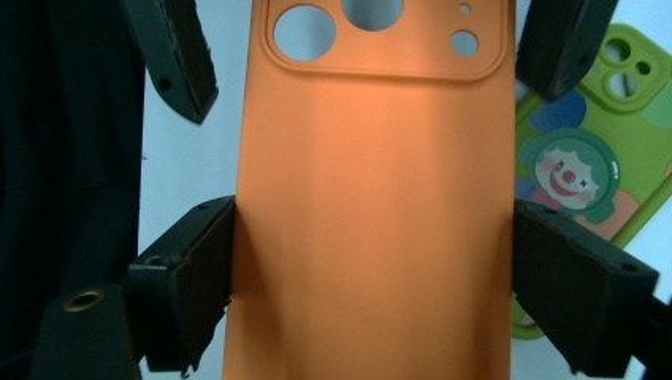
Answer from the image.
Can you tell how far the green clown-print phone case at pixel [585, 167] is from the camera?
15.6 cm
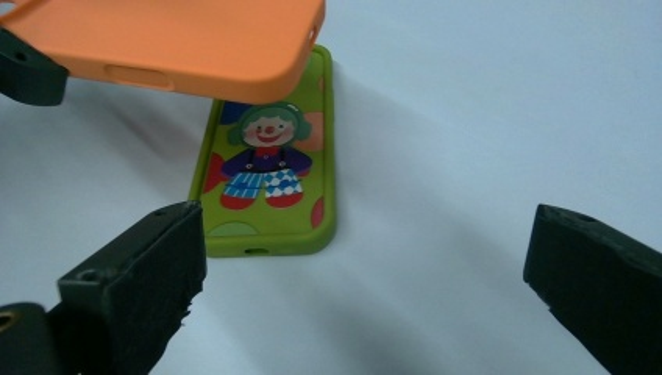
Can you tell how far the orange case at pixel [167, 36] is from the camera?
12.7 cm
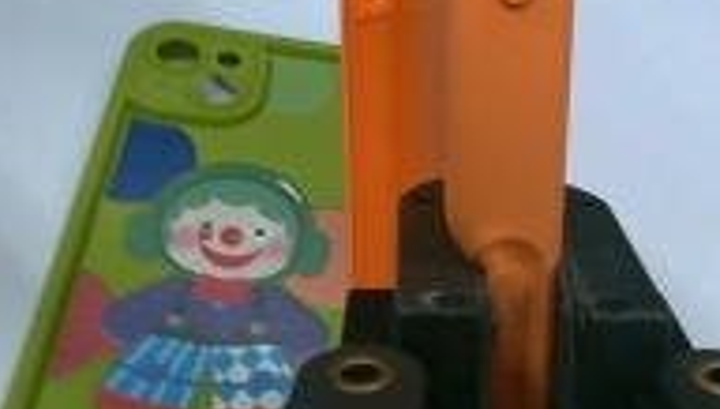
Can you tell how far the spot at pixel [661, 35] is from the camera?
31.4 cm
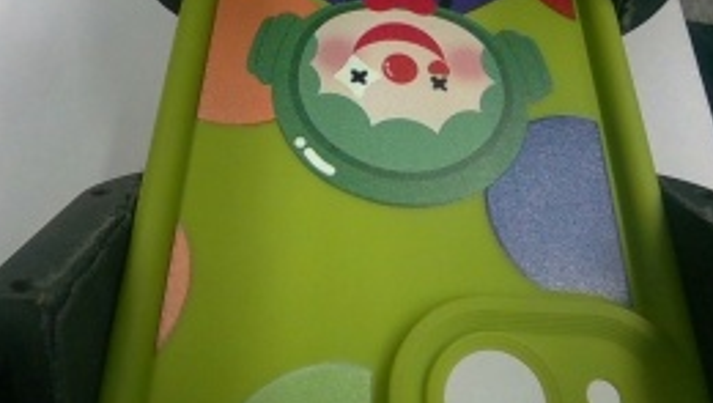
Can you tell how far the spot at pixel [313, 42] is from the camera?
8.9 cm
